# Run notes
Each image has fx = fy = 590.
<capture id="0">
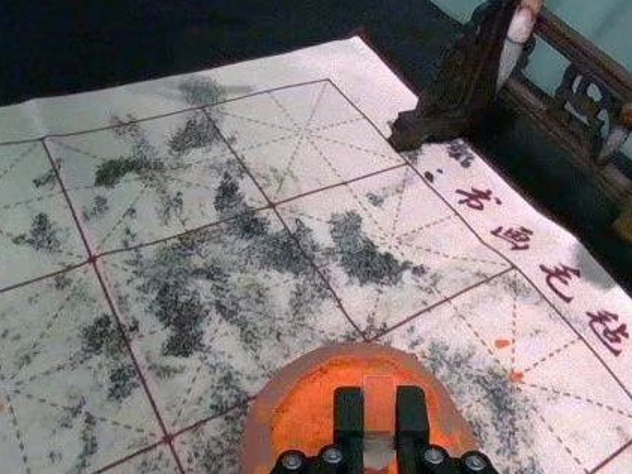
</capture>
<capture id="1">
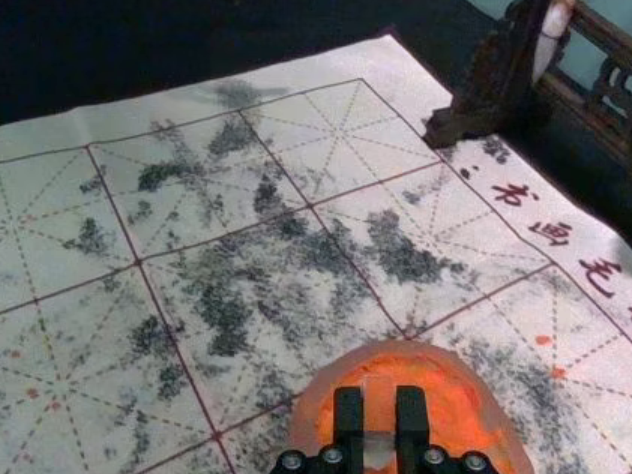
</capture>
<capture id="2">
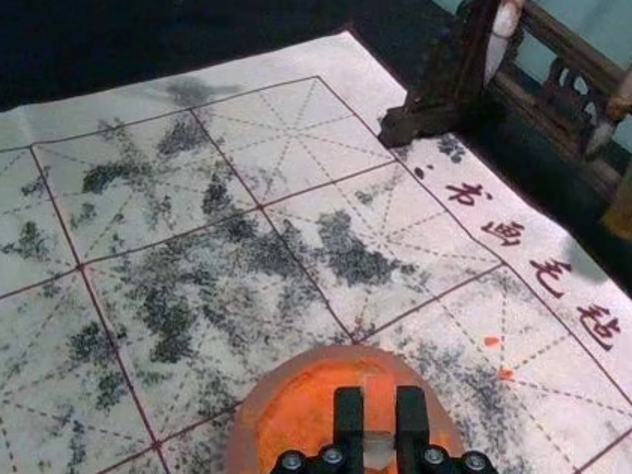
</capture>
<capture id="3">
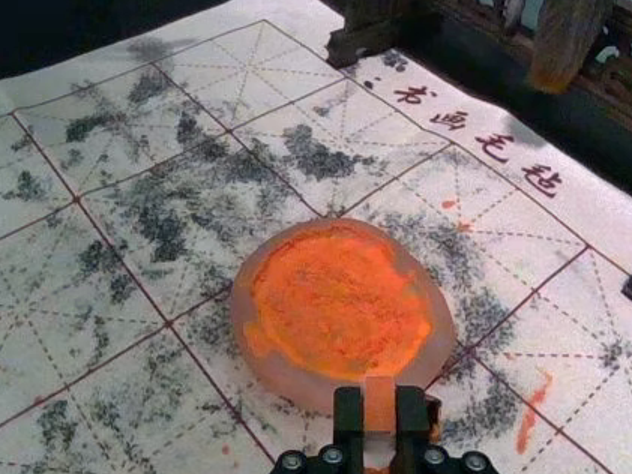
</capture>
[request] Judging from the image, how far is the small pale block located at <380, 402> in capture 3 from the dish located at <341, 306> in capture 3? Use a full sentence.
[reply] The distance separating the small pale block located at <380, 402> in capture 3 and the dish located at <341, 306> in capture 3 is roughly 11.6cm.
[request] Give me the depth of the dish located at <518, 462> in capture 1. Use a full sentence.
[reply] The dish located at <518, 462> in capture 1 sits 22.8cm from the camera.
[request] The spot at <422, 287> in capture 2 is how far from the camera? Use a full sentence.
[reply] The range from the camera to the spot at <422, 287> in capture 2 is 30.7cm.
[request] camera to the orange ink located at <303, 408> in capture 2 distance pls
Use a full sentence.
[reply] The image puts the orange ink located at <303, 408> in capture 2 at a depth of 24.5cm.
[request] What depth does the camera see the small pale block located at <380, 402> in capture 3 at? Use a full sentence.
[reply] The small pale block located at <380, 402> in capture 3 lies at roughly 15.3cm from the camera.
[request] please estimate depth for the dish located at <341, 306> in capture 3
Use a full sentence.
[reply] Relative to the camera, the dish located at <341, 306> in capture 3 sits at a depth of 26.9cm.
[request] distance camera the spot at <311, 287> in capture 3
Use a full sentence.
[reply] The spot at <311, 287> in capture 3 appears at a camera distance of 27.5cm.
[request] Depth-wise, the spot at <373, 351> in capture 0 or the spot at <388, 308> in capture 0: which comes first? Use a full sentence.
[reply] The spot at <373, 351> in capture 0 and the spot at <388, 308> in capture 0 differ in depth, and the closer of them is the spot at <373, 351> in capture 0.
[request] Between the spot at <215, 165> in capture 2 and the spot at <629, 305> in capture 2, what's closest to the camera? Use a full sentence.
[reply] Checking the spot at <215, 165> in capture 2 against the spot at <629, 305> in capture 2, the one with less depth is the spot at <629, 305> in capture 2.
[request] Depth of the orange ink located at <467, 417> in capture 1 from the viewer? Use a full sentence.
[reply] From where the picture was taken, the orange ink located at <467, 417> in capture 1 is about 24.3cm away.
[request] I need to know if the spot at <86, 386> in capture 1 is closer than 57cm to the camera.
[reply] Yep
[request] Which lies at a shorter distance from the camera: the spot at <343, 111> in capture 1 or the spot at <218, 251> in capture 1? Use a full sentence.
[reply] Of the spot at <343, 111> in capture 1 and the spot at <218, 251> in capture 1, the shallower in depth is the spot at <218, 251> in capture 1.
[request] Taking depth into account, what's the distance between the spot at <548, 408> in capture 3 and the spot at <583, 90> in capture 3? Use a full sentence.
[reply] The 3D distance between the spot at <548, 408> in capture 3 and the spot at <583, 90> in capture 3 comes to 16.9cm.
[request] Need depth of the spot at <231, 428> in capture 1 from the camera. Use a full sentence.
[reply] In camera coordinates, the spot at <231, 428> in capture 1 has a depth of 25.2cm.
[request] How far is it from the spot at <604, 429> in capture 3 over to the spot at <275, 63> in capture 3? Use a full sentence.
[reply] The spot at <604, 429> in capture 3 and the spot at <275, 63> in capture 3 sit about 30.8cm from each other.
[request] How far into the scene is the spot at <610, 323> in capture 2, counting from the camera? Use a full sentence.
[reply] From the lens, the spot at <610, 323> in capture 2 is about 30.0cm away.
